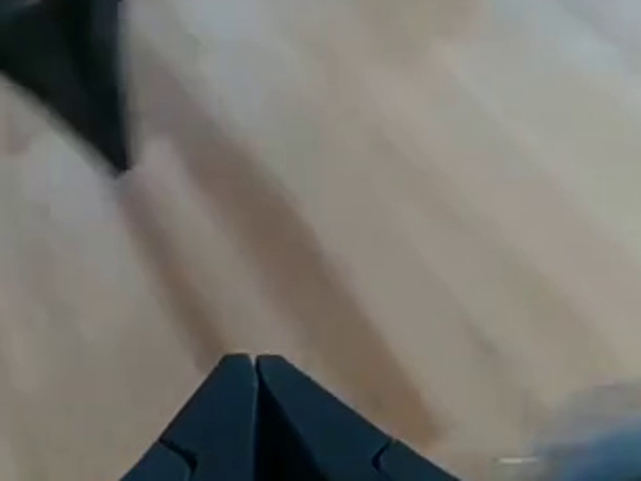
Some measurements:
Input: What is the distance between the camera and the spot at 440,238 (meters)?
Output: Around 0.377 meters.
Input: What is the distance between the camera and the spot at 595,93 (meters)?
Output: Around 0.433 meters.
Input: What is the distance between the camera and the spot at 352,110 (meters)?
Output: Around 0.425 meters.
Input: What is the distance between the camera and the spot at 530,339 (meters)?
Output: Around 0.348 meters.
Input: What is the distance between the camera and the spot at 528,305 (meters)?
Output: Around 0.358 meters.
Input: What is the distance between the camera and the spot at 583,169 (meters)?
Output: Around 0.404 meters.
